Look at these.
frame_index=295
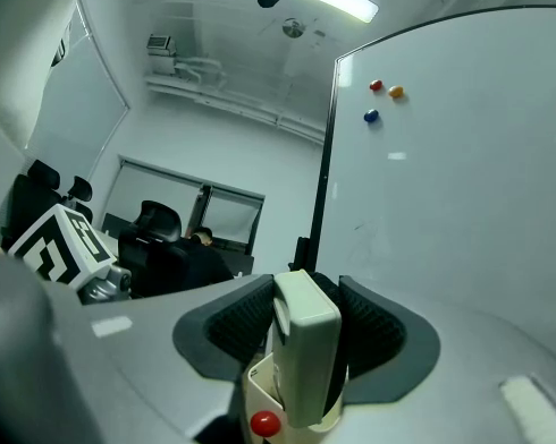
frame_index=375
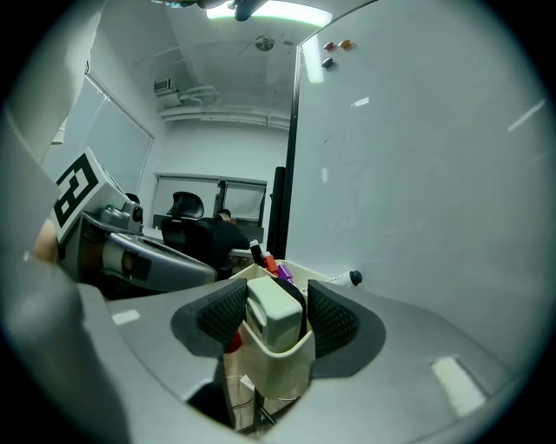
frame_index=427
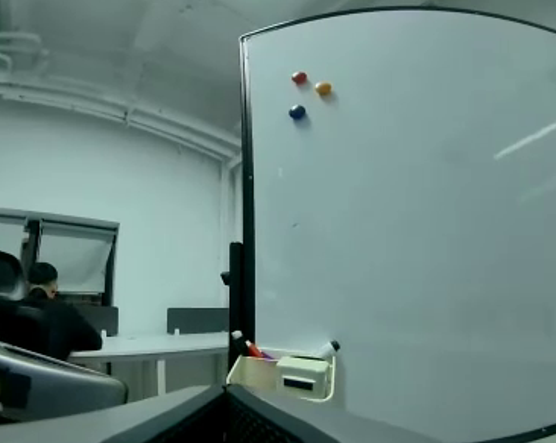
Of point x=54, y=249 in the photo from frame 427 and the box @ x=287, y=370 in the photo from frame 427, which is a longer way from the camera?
That would be point x=54, y=249 in the photo from frame 427.

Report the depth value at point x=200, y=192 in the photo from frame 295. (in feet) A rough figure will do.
About 7 ft from the camera.

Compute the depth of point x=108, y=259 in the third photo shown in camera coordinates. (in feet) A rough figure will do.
6 ft from the camera.

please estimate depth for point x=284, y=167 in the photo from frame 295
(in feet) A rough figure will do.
Depth: 7 ft.

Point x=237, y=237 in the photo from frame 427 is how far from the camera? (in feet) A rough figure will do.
Roughly 8 ft from the viewpoint.

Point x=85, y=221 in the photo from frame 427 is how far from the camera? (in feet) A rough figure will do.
Around 5 ft.

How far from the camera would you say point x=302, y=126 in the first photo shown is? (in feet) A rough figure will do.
Close to 7 ft.

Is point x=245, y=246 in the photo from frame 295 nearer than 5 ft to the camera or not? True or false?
false

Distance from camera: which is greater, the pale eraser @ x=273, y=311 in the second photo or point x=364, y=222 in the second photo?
It's point x=364, y=222 in the second photo.

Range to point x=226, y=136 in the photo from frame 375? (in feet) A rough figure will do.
That's 7 ft.

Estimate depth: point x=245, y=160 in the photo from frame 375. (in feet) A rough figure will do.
Depth: 7 ft.

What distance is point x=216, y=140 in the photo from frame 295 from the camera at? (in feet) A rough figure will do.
It's 7 ft away.

